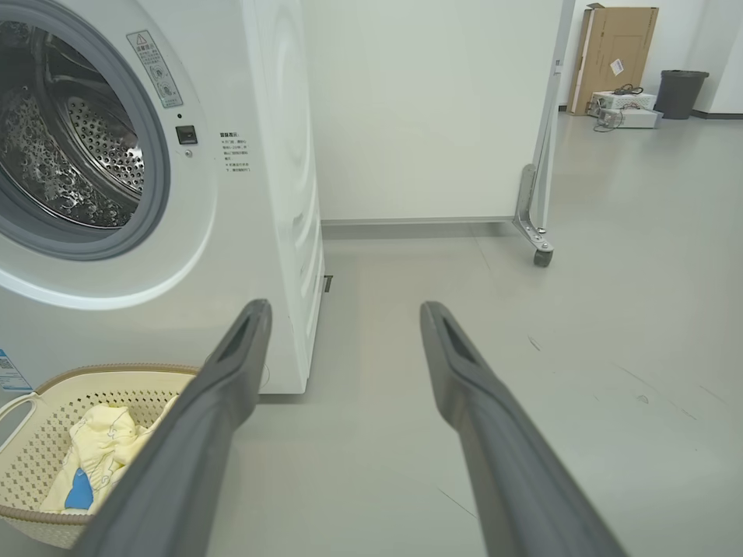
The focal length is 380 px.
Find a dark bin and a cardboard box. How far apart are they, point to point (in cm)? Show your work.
Dark bin: pixel (681, 89), depth ≈ 229.2 cm
Cardboard box: pixel (611, 52), depth ≈ 244.1 cm
Offset across the image ≈ 47.0 cm
Depth offset = 244.1 - 229.2 = 14.9 cm
Distance = √(offset across the image² + depth offset²) = √(47.0² + 14.9²) = 49.3 cm
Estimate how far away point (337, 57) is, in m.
0.929
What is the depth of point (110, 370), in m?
0.593
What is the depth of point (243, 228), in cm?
50.2
